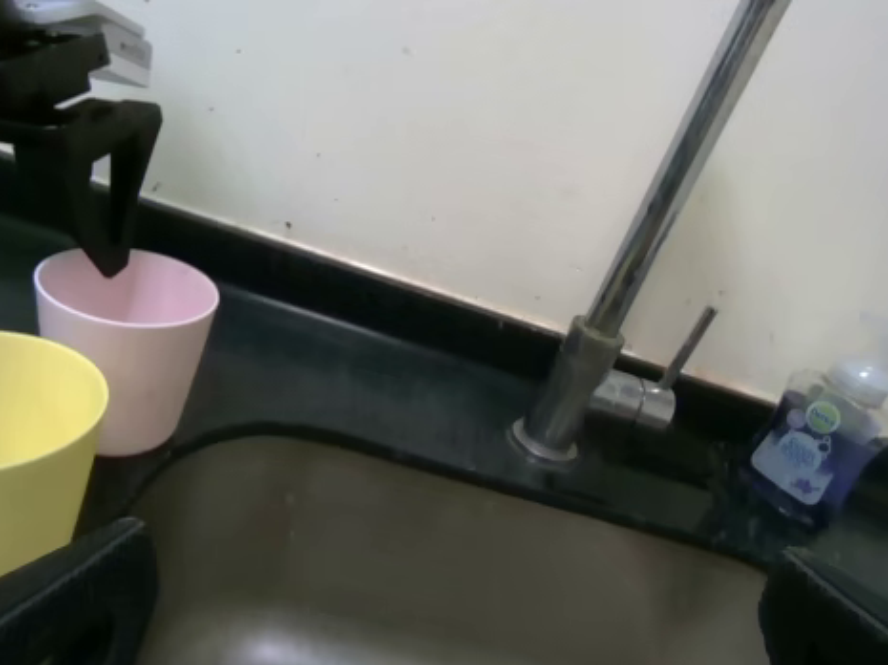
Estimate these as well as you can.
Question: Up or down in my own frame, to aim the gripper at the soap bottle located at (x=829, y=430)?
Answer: You'd move down.

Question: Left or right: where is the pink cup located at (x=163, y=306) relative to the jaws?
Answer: The answer is left.

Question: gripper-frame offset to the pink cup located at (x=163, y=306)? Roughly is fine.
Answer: Move the gripper 16 centimetres left, 6 centimetres down and 23 centimetres forward.

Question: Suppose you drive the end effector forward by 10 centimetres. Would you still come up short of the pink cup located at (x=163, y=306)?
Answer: Yes

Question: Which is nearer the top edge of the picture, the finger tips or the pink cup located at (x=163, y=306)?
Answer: The pink cup located at (x=163, y=306) is nearer the top of the picture than the finger tips.

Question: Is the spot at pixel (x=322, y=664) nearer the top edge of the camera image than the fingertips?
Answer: No.

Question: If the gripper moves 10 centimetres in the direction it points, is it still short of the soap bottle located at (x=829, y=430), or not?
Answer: Yes

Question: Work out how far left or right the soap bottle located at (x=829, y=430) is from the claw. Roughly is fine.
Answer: My estimate is 25 centimetres right.

